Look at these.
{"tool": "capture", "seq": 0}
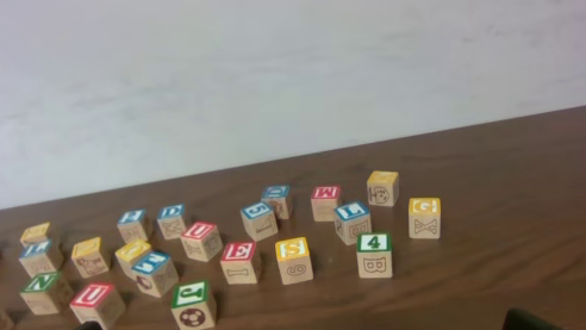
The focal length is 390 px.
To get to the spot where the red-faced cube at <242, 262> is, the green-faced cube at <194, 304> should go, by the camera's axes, 3.5 cm to the right, 3.0 cm up and 4.0 cm forward.
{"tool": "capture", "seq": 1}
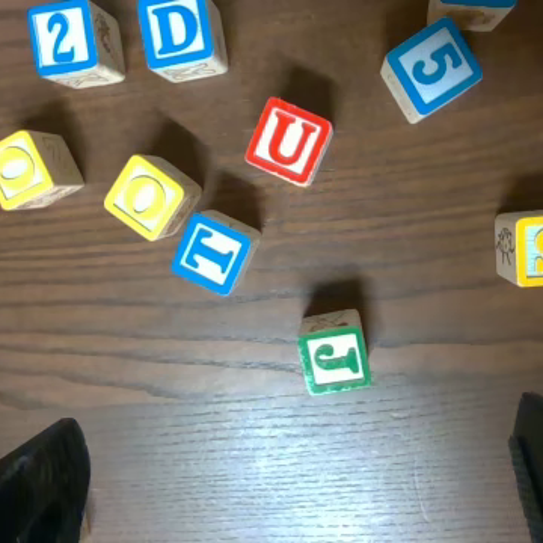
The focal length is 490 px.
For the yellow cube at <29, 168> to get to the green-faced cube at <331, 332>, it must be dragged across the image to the right.
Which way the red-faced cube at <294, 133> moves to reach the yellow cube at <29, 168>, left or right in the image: left.
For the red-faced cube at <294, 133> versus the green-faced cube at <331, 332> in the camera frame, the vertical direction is up.
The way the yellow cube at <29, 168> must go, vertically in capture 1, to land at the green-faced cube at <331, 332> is down.
